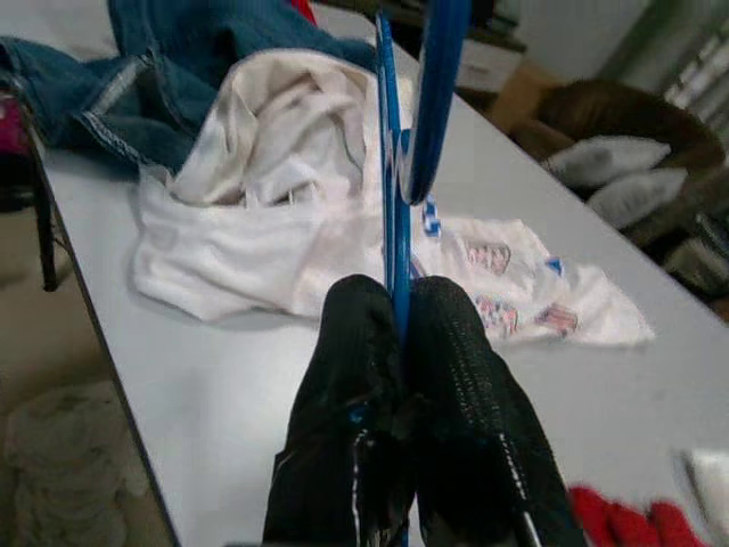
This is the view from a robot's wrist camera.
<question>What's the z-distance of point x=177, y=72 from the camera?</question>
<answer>Around 34 centimeters</answer>
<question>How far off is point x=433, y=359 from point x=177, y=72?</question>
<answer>Around 35 centimeters</answer>
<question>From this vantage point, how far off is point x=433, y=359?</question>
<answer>Around 7 centimeters</answer>
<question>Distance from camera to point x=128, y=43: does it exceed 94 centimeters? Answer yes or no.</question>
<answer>No</answer>
